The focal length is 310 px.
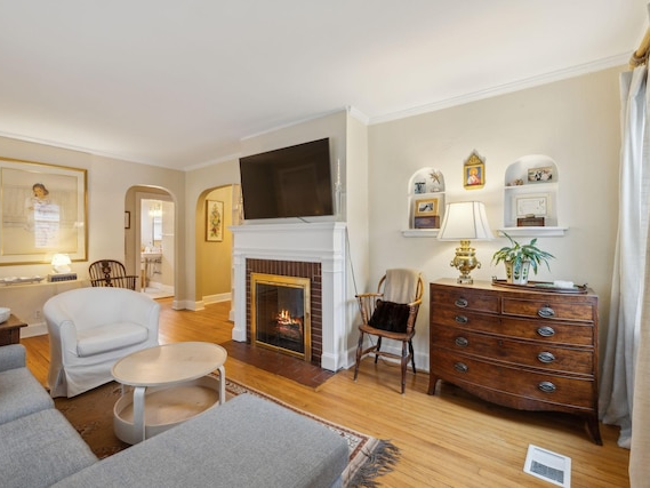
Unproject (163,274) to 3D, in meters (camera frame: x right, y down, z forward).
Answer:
(-4.07, 0.77, 7.74)

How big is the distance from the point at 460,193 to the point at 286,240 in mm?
1771

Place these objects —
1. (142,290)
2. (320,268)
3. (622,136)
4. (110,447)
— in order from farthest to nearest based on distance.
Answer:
1. (142,290)
2. (320,268)
3. (622,136)
4. (110,447)

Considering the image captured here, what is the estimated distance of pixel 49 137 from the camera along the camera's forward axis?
3869 mm

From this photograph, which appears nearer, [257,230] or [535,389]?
[535,389]

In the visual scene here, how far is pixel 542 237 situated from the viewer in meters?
2.58

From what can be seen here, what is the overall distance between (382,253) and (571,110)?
191cm

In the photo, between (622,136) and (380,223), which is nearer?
(622,136)

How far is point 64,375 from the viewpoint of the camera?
239 cm

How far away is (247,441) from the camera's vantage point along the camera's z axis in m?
1.19

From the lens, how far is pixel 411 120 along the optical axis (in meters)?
3.14

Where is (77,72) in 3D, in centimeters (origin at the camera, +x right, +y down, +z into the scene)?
(-191, -132, 234)

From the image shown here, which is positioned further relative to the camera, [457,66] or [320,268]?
[320,268]

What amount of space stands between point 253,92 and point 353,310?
229cm

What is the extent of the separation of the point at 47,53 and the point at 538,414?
4282 mm

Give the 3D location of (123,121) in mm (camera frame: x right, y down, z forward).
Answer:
(-2204, -1337, 3346)

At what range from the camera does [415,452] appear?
1.90m

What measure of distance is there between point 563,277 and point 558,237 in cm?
31

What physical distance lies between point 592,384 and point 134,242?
7738mm

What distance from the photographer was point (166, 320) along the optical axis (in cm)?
478

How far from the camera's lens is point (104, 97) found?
9.11 feet

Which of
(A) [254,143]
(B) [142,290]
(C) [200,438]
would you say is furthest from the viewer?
(B) [142,290]

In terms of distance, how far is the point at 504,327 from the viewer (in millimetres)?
2249
